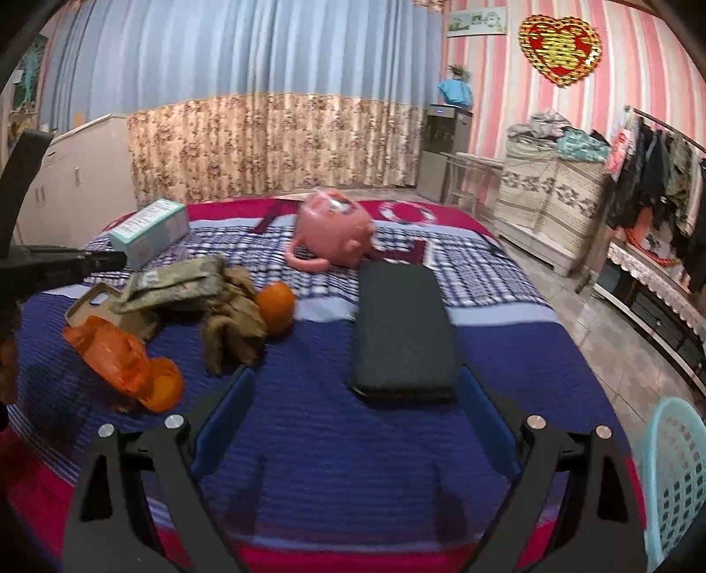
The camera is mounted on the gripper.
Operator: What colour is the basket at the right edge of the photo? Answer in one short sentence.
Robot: The basket is light blue.
Operator: Range to the bed near [508, 353]? [m]
Robot: 0.199
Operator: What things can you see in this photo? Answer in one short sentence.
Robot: I can see a bed with a pink container, a dark rectangular item, a box, cloth and an orange plastic bag on it, plus curtains, hanging clothes and a basket around it.
Operator: distance between the surface at [374, 80] and the bed near [508, 353]? [m]
Robot: 2.722
Operator: How much more distant than the surface at [468, 283] is the surface at [218, 154]? [m]
Robot: 1.532
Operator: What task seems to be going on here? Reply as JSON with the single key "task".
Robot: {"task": "picking up or sorting items on a bed with grippers"}
Operator: Nearer to camera: the surface at [486, 441], or the surface at [219, 219]?
Robot: surface at [486, 441]
